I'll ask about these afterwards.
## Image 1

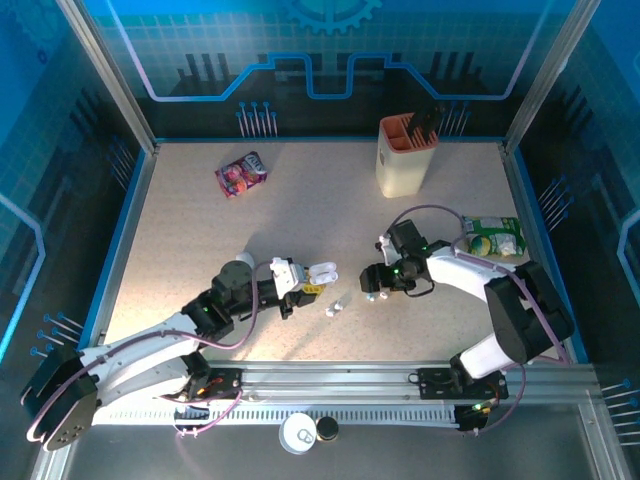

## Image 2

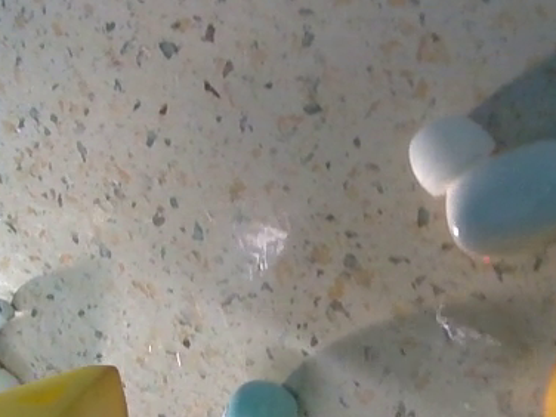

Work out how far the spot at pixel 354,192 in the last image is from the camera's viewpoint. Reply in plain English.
The z-distance from the camera to the spot at pixel 354,192 in the last image is 9.9 centimeters.
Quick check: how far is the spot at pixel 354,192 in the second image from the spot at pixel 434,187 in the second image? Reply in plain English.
Taking depth into account, the spot at pixel 354,192 in the second image and the spot at pixel 434,187 in the second image are 1.8 centimeters apart.
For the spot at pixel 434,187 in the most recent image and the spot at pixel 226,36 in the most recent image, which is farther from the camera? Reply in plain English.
Of the spot at pixel 434,187 in the most recent image and the spot at pixel 226,36 in the most recent image, the camera is farther from the spot at pixel 226,36 in the most recent image.
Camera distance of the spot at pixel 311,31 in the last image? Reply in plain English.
From where the picture was taken, the spot at pixel 311,31 in the last image is about 9.6 centimeters away.
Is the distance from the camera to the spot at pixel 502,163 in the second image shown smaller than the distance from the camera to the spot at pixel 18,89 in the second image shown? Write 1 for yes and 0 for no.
1
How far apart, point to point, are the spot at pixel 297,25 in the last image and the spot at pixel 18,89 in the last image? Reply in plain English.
The distance from the spot at pixel 297,25 in the last image to the spot at pixel 18,89 in the last image is 7.1 centimeters.
